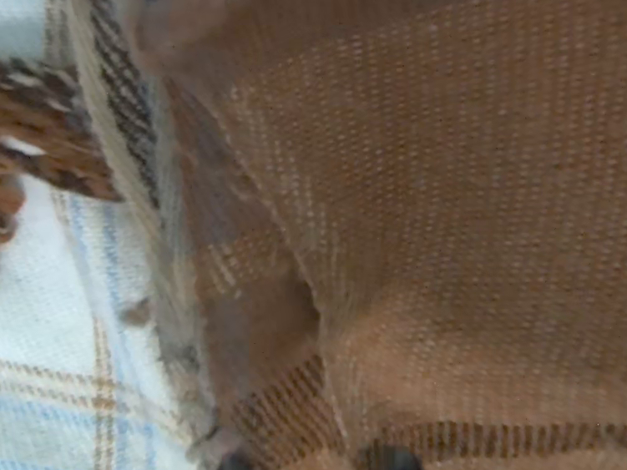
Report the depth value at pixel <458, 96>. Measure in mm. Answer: 108 millimetres.
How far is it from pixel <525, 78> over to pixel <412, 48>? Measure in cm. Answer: 2.2 centimetres.
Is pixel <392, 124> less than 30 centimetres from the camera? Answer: Yep.
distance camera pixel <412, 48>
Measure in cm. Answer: 10.7 centimetres.
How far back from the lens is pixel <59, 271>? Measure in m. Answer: 0.155 metres.
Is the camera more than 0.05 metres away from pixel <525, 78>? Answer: Yep.
